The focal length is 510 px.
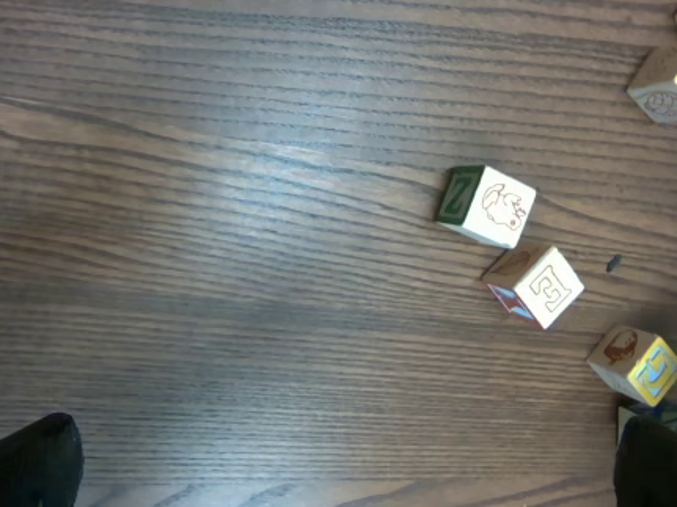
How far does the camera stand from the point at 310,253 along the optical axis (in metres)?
0.242

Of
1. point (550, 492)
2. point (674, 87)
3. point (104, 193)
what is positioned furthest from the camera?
point (550, 492)

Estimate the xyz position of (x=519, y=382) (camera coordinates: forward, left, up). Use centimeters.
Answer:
(28.6, -10.2, -7.3)

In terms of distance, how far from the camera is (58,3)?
201mm

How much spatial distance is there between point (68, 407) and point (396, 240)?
16.7 cm

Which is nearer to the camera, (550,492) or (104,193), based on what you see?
(104,193)

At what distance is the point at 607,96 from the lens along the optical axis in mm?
279

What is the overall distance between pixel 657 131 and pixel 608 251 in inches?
2.95

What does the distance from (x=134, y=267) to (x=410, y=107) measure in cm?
14.8

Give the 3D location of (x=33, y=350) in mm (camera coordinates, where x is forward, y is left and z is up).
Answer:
(214, 129, -41)

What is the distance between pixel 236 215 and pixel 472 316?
0.439 ft

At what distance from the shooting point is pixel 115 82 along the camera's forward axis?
21.0 cm

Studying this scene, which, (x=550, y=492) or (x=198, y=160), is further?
(x=550, y=492)

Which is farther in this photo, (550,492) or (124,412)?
(550,492)

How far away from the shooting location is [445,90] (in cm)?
25.2

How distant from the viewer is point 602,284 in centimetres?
29.3

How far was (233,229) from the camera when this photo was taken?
23.1 cm

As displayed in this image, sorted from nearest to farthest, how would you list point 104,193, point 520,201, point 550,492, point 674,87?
point 104,193, point 520,201, point 674,87, point 550,492

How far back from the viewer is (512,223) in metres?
0.236

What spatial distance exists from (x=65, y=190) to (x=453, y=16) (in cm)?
19.4

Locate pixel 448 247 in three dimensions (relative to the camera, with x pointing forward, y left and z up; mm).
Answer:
(262, -57, 3)

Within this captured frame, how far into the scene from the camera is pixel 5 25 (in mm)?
197

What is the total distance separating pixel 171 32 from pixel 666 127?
272mm
